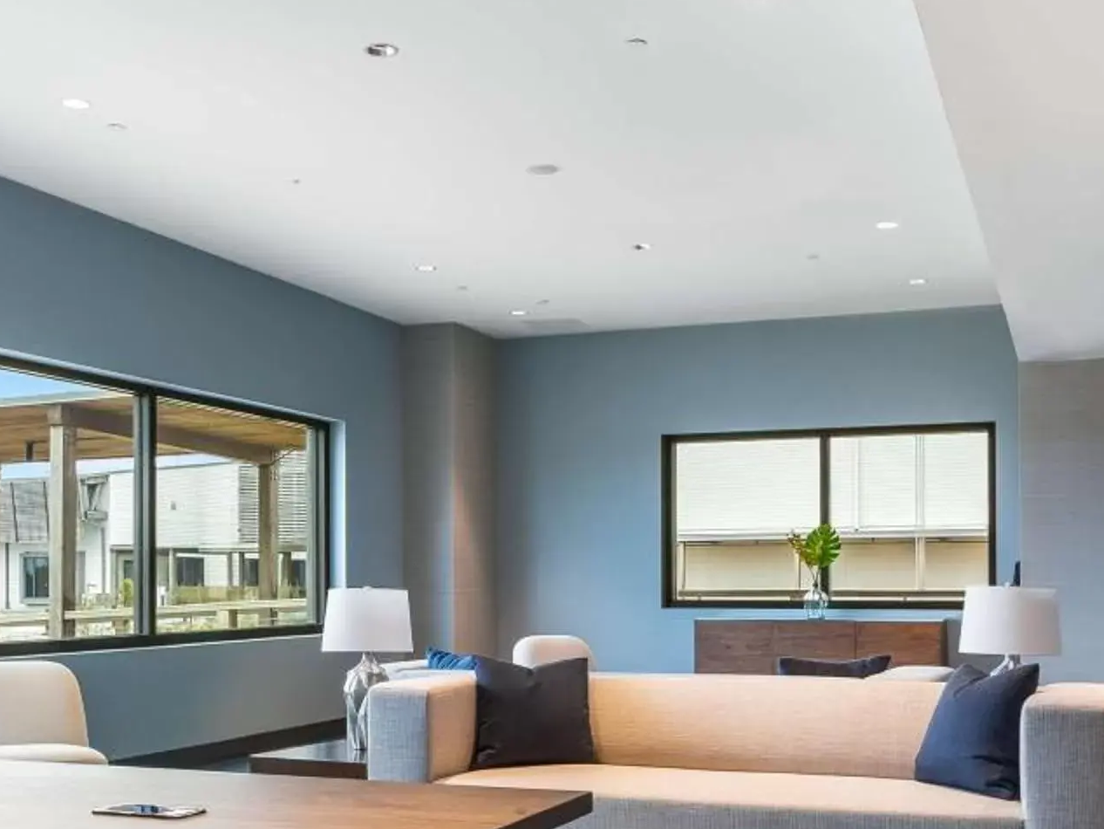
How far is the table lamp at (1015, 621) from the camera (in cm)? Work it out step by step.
Edges: (961, 621), (1060, 621)
True span ≈ 33.7 cm
Span in pixels = 1060 − 961 = 99 px
Focal length ≈ 1430 px
Depth = focal length × true span / span in pixels = 1430 × 33.7 / 99 = 486.8 cm
